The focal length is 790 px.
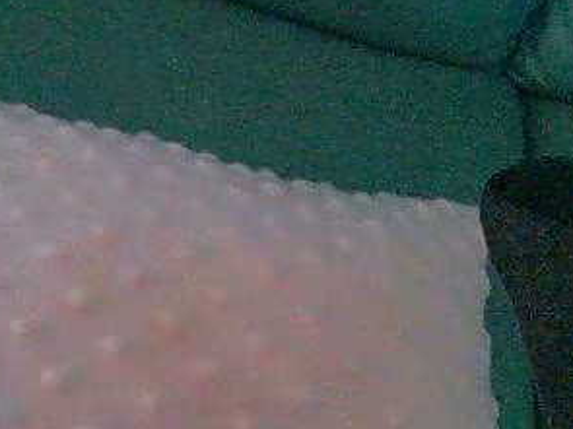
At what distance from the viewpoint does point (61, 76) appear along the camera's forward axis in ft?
1.450

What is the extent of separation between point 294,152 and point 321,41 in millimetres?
113

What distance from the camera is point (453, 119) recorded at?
0.522 m

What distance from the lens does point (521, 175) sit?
0.106 meters

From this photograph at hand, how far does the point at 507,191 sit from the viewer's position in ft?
0.352

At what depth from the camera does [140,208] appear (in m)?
0.224

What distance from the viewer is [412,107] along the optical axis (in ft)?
1.683

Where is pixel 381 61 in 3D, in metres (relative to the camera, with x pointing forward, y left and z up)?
(0.535, -0.063, 0.102)

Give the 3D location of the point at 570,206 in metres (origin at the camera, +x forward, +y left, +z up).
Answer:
(0.093, -0.031, 0.001)

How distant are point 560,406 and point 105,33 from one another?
0.424 meters

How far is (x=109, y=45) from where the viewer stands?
1.535 feet

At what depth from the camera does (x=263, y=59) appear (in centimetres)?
49.6

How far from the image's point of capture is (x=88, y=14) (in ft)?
1.583

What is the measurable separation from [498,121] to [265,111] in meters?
0.168

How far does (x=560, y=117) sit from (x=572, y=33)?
2.30 inches

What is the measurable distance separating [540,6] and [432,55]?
0.080 metres

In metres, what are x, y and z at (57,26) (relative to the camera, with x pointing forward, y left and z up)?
(0.469, 0.141, 0.116)

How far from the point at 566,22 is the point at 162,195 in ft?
1.362
